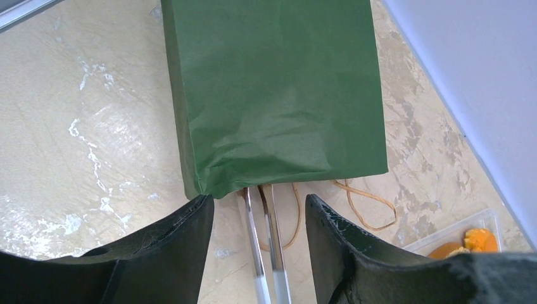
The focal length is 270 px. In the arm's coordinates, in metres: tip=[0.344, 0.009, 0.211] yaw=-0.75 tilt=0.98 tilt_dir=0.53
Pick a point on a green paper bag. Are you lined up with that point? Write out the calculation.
Green paper bag: at (275, 77)
Spot straight below the gripper: (222, 191)
Gap right in the picture ≈ 0.047 m
Gap up in the picture ≈ 0.104 m
Picture right, in the arm's axes = (cos(yaw), sin(yaw)) = (cos(-0.75), sin(-0.75)) = (0.732, -0.682)
Picture up, in the arm's axes = (-sin(yaw), cos(yaw)) = (0.682, 0.732)
Move = gap right × picture right + gap up × picture up = 0.047 × (0.732, -0.682) + 0.104 × (0.682, 0.732) = (0.105, 0.044) m
Goal = tip + move = (0.344, 0.009) + (0.105, 0.044) = (0.449, 0.053) m
Length of the move = √(0.105² + 0.044²) = 0.114 m
Lined up (within 0.02 m)? 0.114 ≥ 0.02, so no
